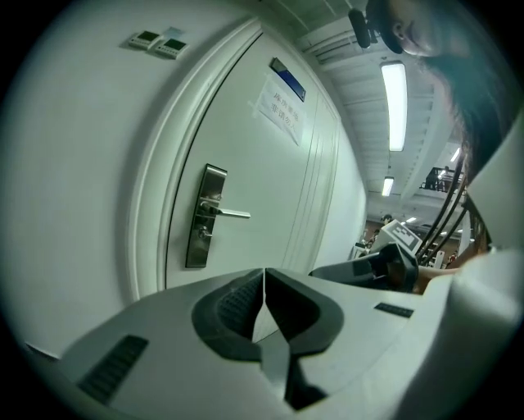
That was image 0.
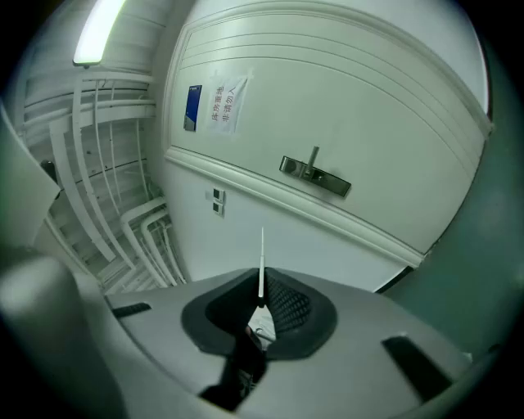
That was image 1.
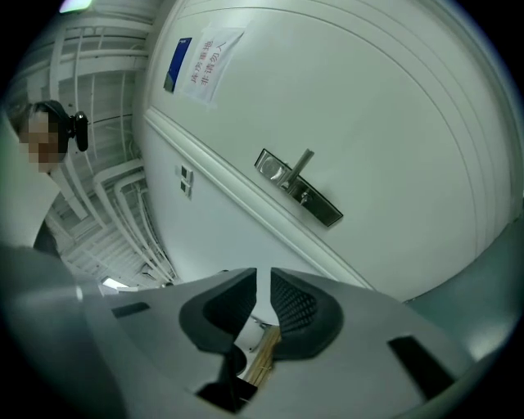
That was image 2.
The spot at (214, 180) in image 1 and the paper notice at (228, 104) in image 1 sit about 436 millimetres from each other.
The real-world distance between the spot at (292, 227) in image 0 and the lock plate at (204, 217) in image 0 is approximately 466 millimetres.
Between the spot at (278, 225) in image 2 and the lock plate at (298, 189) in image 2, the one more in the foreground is the lock plate at (298, 189) in image 2.
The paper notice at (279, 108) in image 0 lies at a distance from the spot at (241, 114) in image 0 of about 216 millimetres.
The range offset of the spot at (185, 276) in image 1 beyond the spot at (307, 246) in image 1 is 1347 millimetres.
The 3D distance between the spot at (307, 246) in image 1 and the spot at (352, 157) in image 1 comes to 522 millimetres.
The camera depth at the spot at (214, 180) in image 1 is 737 millimetres.
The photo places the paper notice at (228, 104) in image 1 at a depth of 499 millimetres.
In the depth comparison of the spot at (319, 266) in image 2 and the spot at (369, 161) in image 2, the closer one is the spot at (369, 161) in image 2.
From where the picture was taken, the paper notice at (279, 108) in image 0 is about 463 millimetres away.
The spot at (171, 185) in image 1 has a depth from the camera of 949 millimetres.
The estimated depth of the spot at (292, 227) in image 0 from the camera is 662 millimetres.
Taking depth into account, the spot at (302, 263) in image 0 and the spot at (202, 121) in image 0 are 946 millimetres apart.
